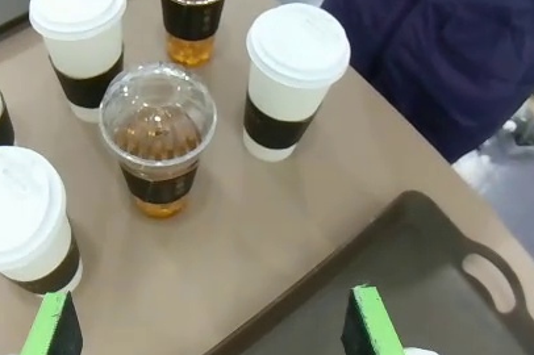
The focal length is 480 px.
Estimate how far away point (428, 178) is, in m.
0.532
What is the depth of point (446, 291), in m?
0.462
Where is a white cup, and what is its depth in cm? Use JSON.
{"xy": [5, 221], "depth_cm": 29.1}
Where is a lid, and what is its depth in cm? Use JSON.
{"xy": [299, 44], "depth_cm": 38.7}
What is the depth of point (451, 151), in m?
0.686
